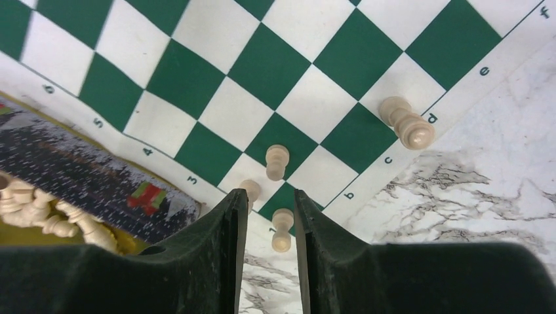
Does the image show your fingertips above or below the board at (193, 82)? below
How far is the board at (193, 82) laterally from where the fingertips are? left 4.8 cm
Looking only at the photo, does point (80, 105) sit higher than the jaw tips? yep
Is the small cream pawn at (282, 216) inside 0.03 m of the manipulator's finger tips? nope
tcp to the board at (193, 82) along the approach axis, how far 6.8 cm
